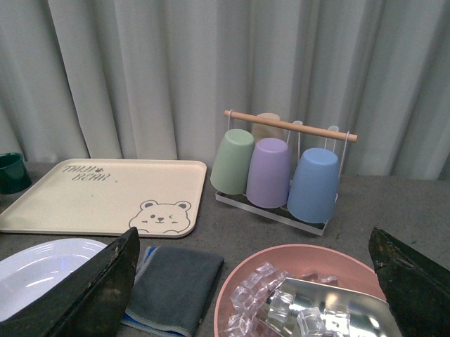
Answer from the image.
If the robot picked up the cup rack near 280,214, it would carry it to the plate near 33,270 by moving it to the left in the frame.
Left/right direction to push the grey cloth near 174,281 to the cup rack near 280,214: right.
Toward the plate near 33,270, the cup rack near 280,214 must move in the image in this vertical direction: down.
The way the grey cloth near 174,281 must go, vertically in the frame, to land at the cup rack near 280,214 is up.
